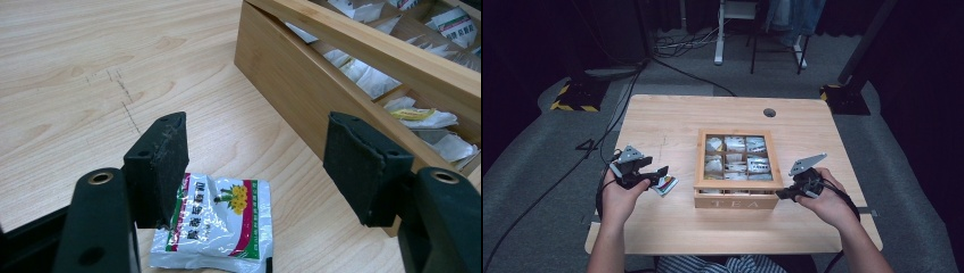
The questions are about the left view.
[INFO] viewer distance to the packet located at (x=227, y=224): 0.17 m
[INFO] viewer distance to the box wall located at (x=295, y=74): 0.21 m
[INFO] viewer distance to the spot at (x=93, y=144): 0.20 m
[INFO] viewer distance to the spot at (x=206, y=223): 0.17 m
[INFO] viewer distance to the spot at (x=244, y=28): 0.24 m
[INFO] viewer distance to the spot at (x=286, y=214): 0.19 m
